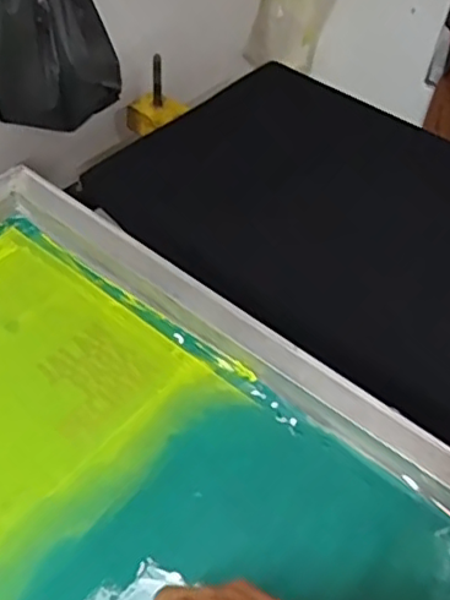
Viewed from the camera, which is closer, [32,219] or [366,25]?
[32,219]

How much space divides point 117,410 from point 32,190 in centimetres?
28.8

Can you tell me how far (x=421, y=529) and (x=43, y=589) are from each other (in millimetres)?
294

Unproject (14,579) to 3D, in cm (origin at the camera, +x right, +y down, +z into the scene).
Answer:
(-15.5, 20.6, 51.7)

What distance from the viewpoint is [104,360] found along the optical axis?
2.121ft

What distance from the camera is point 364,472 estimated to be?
1.923 feet

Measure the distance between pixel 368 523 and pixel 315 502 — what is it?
0.145 ft

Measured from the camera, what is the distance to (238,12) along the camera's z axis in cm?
115.3

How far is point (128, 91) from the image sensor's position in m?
1.065

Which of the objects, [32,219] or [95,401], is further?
[32,219]

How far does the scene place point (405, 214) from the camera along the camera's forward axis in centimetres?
89.2

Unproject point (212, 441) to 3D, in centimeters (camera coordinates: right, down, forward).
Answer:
(-1.0, 12.1, 59.3)

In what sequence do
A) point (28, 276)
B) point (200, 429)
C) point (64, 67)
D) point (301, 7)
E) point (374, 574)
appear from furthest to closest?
point (301, 7)
point (64, 67)
point (28, 276)
point (200, 429)
point (374, 574)

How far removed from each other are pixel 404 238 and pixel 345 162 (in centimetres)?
12.8

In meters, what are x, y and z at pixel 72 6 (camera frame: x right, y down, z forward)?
(-0.174, -0.336, 0.779)

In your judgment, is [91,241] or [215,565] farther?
[91,241]

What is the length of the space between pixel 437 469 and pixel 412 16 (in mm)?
840

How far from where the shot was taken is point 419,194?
0.891 metres

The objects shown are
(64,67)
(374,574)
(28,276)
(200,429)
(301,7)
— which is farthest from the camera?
(301,7)

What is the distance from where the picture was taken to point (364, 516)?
1.830ft

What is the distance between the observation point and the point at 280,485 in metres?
0.574

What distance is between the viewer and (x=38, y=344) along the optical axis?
655mm

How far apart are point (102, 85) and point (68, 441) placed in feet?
1.492
